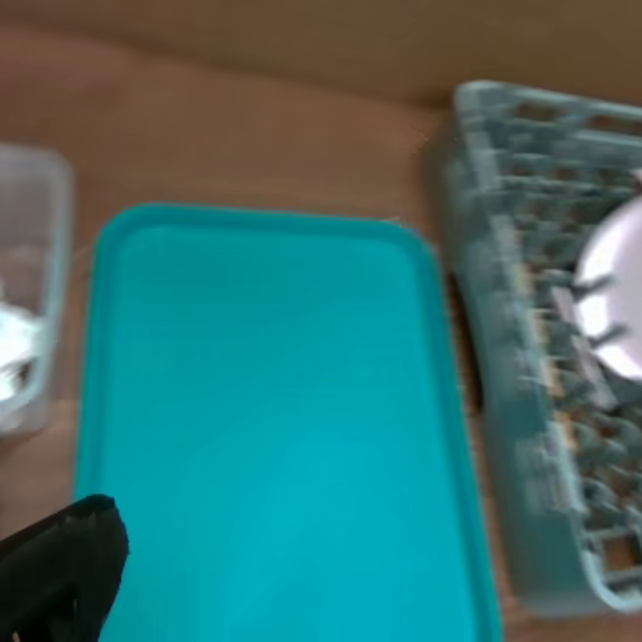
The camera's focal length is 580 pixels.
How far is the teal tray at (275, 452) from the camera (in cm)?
46.0
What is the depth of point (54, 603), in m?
0.079
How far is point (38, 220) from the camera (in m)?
0.446
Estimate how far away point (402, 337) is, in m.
0.546
